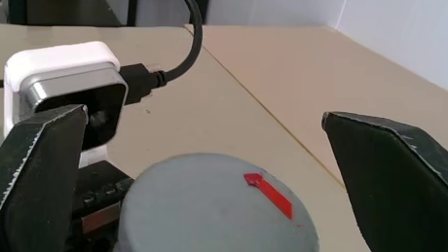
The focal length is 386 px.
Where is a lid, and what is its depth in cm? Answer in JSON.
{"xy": [218, 227], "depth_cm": 8.9}
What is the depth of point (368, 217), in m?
0.08
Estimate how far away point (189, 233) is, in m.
0.09
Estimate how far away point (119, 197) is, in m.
0.17
